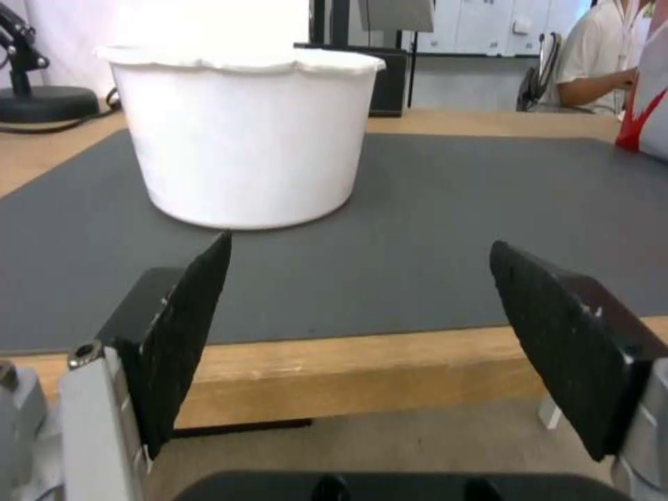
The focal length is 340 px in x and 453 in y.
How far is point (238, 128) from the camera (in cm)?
22.8
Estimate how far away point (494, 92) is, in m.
3.10
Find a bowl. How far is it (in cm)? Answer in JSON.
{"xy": [243, 136], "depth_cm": 23.1}
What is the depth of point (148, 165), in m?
0.26
